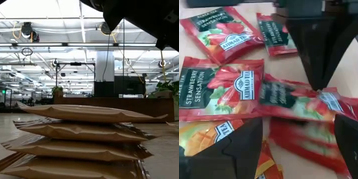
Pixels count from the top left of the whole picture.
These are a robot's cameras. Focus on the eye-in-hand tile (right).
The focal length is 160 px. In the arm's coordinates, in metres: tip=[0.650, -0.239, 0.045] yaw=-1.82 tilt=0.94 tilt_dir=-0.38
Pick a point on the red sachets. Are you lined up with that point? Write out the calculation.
Red sachets: at (310, 101)
Spot straight below the gripper: (288, 132)
Offset right in the picture: about 0.015 m
Offset up in the picture: about 0.021 m
Picture right, in the arm's axes = (cos(yaw), sin(yaw)) = (cos(-1.82), sin(-1.82)) = (-0.247, -0.969)
Picture up, in the arm's axes = (-sin(yaw), cos(yaw)) = (0.969, -0.247)
Move = offset right * picture right + offset up * picture up = 0.015 * (-0.247, -0.969) + 0.021 * (0.969, -0.247) = (0.017, -0.020) m
New position = tip + move = (0.650, -0.239) + (0.017, -0.020) = (0.667, -0.259) m
Distance to move = sqrt(0.017^2 + (-0.020)^2) = 0.026 m
Lined up (within 0.02 m)? 0.026 >= 0.02, so no
